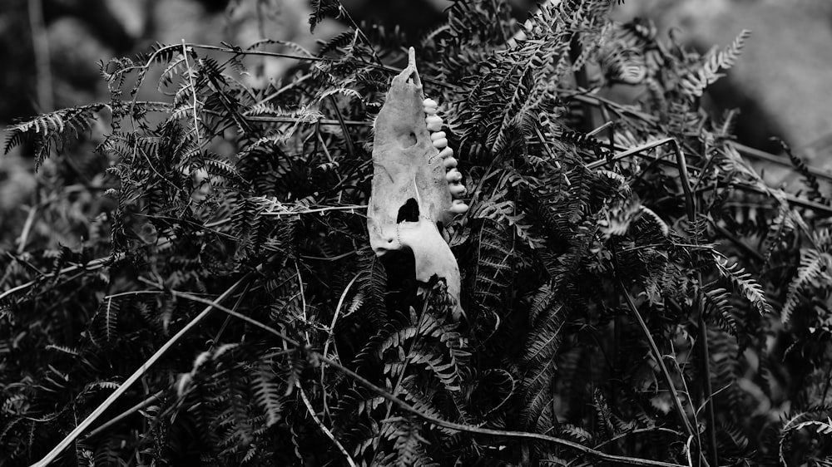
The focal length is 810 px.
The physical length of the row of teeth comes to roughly 3.0 inches.
